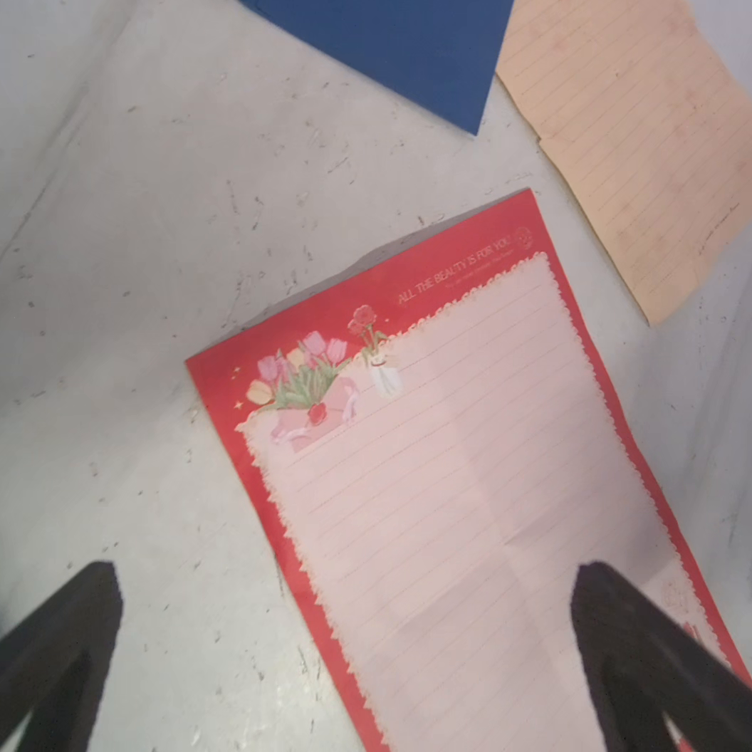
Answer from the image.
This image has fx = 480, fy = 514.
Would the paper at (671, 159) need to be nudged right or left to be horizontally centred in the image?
left
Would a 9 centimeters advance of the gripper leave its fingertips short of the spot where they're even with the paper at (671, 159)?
yes
